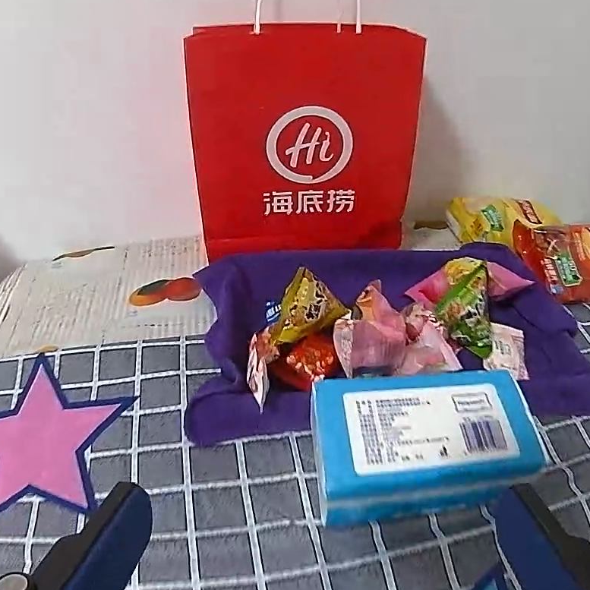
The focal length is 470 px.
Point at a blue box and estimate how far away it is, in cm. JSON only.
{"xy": [418, 444], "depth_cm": 29.3}
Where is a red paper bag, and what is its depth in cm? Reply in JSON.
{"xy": [300, 115], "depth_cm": 39.4}
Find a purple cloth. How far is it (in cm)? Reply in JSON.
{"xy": [241, 283], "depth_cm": 46.1}
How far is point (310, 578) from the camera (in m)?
0.280
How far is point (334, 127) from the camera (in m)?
0.408
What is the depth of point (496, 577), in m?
0.281
